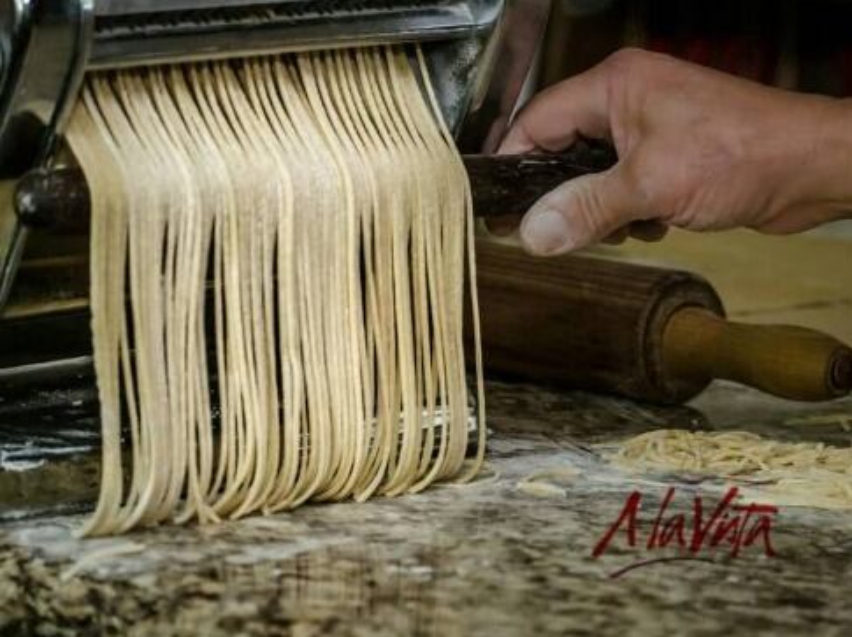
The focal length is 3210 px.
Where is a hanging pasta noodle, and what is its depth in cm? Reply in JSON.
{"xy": [285, 281], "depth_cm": 126.7}
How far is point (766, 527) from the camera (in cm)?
128.5
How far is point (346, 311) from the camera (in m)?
1.29
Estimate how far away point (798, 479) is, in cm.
135.3
